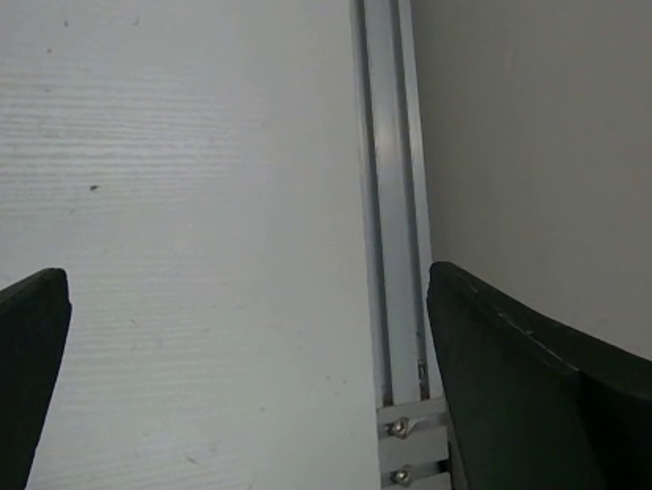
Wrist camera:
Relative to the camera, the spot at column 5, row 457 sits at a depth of 0.110 m.
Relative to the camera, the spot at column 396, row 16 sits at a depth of 0.432 m.
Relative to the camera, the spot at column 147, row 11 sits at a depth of 0.323 m.
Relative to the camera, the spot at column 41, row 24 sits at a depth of 0.294 m.
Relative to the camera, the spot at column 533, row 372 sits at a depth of 0.094 m.
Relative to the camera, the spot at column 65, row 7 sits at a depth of 0.300 m.
